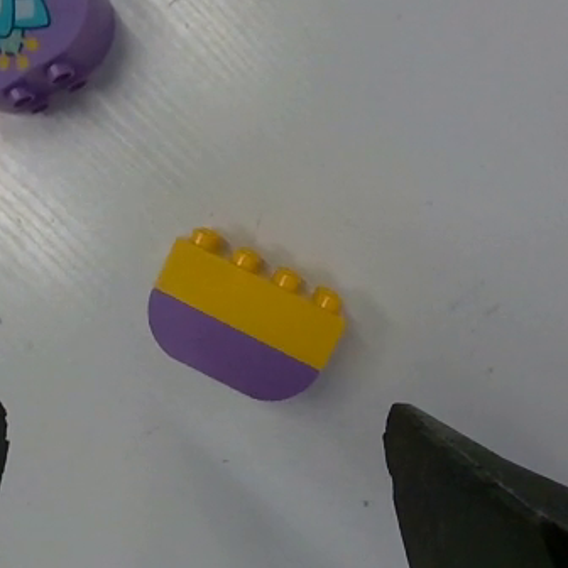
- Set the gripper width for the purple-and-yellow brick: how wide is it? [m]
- ~0.039 metres.
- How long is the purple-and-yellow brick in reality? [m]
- ~0.063 metres.
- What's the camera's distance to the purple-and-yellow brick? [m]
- ~0.224 metres.
